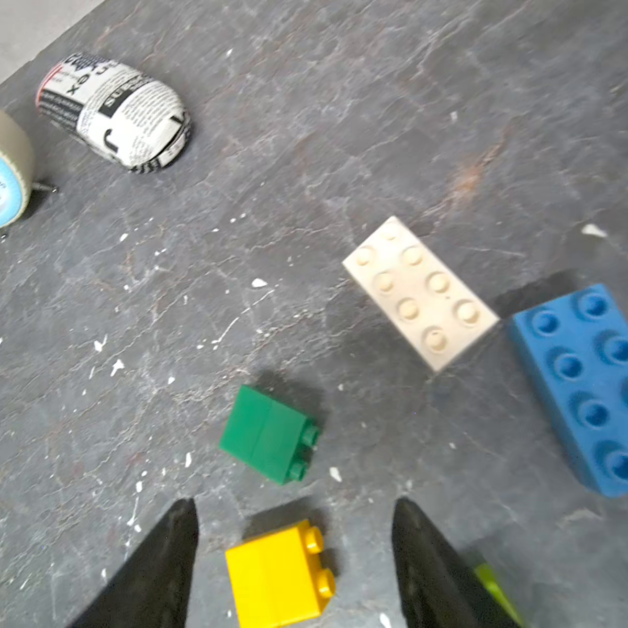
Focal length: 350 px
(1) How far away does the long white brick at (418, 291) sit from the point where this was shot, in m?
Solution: 0.153 metres
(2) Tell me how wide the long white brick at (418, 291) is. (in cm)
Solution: 3.3 centimetres
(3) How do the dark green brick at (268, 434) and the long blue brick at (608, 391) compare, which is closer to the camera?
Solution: The long blue brick
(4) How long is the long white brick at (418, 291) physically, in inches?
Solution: 2.5 inches
